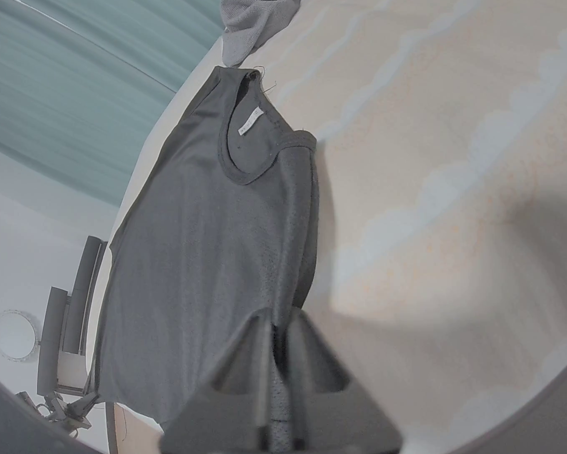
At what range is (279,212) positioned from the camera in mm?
121

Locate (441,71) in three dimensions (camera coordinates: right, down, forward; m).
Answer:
(0.084, -0.077, 0.079)

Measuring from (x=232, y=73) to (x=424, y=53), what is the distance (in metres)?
0.270

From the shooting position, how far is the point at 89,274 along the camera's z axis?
1.659 metres

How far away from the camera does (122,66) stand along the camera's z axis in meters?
1.040

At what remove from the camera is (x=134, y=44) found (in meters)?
0.946

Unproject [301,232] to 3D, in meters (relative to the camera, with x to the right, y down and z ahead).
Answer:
(0.009, 0.003, 0.101)

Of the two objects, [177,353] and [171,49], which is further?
[171,49]

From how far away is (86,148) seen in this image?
147.8 cm

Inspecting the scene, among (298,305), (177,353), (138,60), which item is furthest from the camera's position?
(138,60)

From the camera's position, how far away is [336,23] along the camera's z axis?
0.153m

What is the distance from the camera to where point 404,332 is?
7.1 cm

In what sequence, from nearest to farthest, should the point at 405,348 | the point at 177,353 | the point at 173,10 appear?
the point at 405,348 → the point at 177,353 → the point at 173,10

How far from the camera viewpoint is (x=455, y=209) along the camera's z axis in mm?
69

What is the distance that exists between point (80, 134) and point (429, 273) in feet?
7.913

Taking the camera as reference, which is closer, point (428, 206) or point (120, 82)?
point (428, 206)

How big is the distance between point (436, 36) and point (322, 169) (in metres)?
0.112

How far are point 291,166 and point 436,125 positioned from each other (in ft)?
0.243

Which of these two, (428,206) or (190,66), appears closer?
(428,206)

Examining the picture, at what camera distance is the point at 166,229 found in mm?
247

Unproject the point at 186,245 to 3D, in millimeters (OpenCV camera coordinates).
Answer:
(-91, 19, 192)

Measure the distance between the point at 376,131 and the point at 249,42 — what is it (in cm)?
30.6

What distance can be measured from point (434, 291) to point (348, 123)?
3.85 inches
